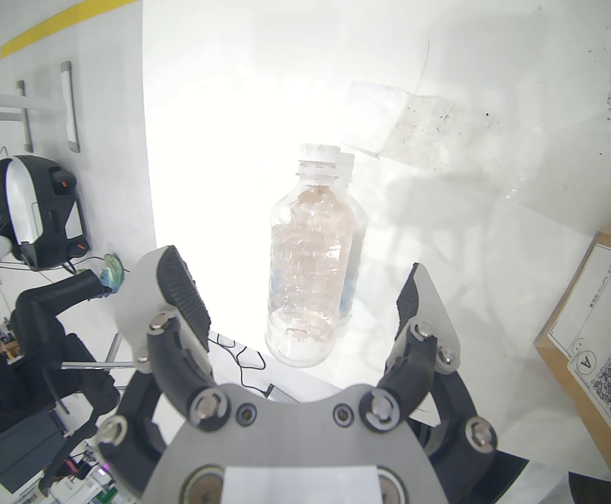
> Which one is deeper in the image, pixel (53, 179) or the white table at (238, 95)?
pixel (53, 179)
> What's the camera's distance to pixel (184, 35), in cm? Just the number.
20.3
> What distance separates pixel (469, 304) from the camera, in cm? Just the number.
18.3
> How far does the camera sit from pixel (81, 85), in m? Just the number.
1.108
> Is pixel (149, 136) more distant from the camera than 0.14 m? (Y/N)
Y
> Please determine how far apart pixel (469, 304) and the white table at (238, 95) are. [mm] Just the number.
271
